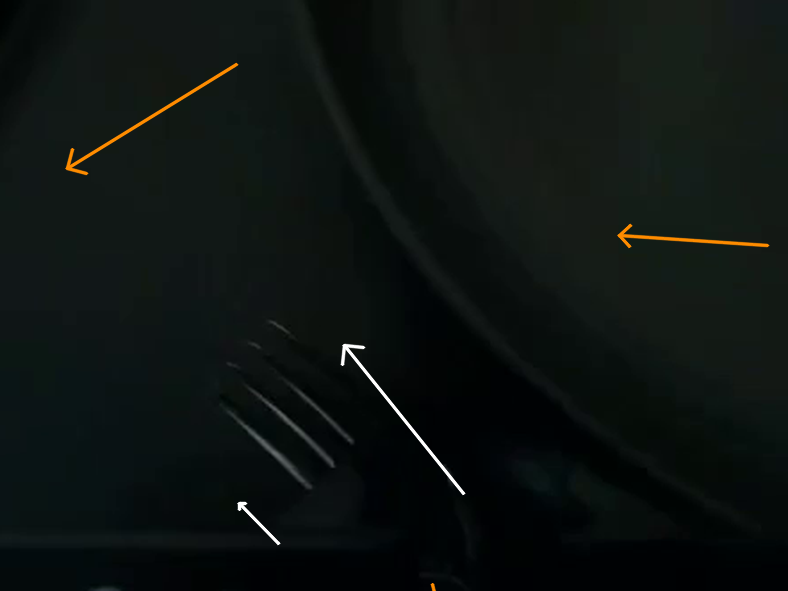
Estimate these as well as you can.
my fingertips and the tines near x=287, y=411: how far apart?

1.3 in

